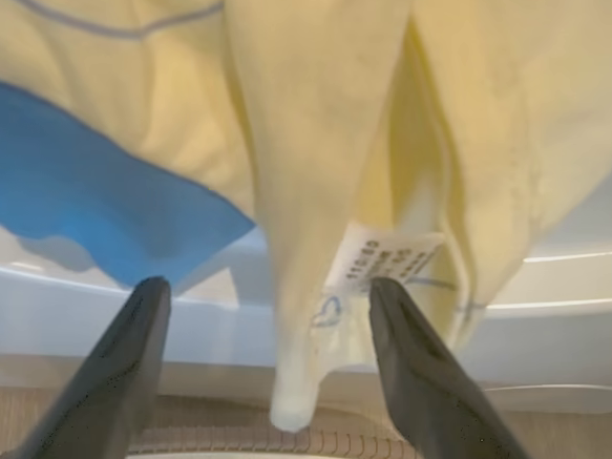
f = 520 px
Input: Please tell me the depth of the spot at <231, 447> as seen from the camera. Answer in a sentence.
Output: That's 23.8 centimetres.
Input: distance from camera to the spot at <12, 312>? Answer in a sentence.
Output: The camera is 17.9 centimetres from the spot at <12, 312>.
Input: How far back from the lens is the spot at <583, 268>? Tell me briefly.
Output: About 17.1 centimetres from the camera.
